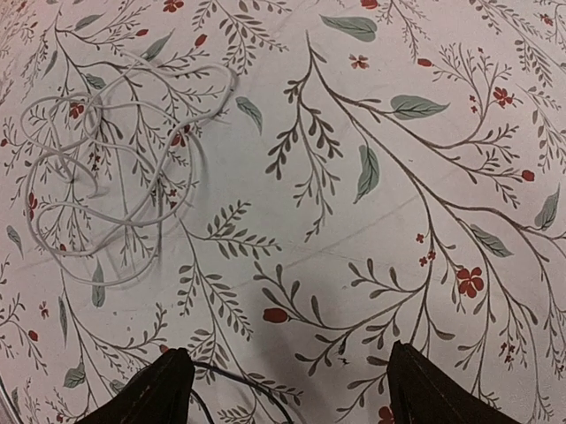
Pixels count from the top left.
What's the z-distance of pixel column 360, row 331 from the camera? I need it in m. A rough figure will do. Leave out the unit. 0.13
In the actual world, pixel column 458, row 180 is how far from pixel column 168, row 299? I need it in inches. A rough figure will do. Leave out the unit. 6
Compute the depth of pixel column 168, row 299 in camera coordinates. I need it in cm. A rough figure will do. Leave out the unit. 14
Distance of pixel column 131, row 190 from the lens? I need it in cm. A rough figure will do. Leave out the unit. 15
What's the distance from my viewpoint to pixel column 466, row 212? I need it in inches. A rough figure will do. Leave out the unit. 5
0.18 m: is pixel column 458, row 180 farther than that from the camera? No
